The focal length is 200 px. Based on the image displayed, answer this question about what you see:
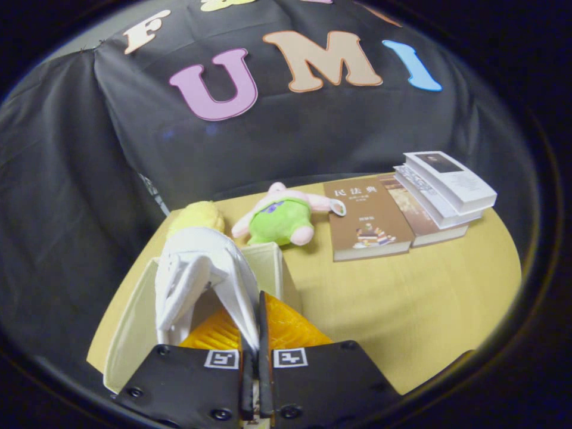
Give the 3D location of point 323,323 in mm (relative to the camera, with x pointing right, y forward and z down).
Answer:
(68, 266, 198)

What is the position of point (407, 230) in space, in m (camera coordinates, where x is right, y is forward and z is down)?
(0.254, 0.347, 0.035)

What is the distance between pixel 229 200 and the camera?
2.124 ft

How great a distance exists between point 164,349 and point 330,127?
734 millimetres

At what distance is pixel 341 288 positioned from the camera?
0.317 m

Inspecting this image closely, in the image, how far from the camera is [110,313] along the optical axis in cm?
30.8

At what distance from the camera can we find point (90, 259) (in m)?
0.411

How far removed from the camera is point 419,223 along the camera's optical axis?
354mm

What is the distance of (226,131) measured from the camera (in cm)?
61.6

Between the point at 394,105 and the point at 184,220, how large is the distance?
826mm

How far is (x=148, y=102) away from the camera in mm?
491

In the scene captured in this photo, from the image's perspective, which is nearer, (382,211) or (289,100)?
(382,211)

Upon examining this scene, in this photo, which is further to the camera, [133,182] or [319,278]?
[133,182]

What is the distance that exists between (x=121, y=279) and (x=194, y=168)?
611 millimetres

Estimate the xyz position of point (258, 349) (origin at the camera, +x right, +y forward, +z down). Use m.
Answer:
(-0.010, 0.076, 0.078)

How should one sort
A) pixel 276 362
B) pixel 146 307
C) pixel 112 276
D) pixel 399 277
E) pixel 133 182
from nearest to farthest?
1. pixel 276 362
2. pixel 146 307
3. pixel 399 277
4. pixel 112 276
5. pixel 133 182

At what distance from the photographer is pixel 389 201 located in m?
0.433

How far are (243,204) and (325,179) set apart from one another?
1.089 ft

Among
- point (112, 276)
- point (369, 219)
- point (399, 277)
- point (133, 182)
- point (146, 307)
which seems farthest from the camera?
point (133, 182)

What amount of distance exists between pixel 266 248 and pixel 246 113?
0.583 m

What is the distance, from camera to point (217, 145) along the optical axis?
64.6 centimetres

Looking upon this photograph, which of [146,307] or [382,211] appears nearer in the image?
[146,307]

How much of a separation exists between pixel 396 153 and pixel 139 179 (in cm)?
110.3
